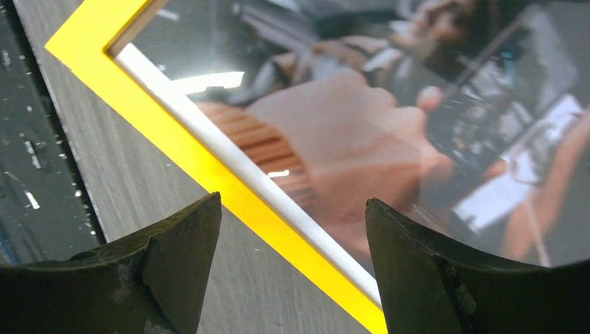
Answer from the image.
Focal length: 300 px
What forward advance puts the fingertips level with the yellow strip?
Approx. 8.1 centimetres
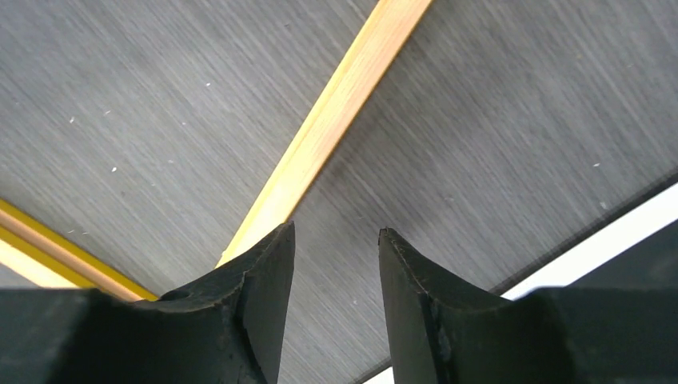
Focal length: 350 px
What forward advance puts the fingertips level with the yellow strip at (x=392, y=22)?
Approx. 6.4 centimetres
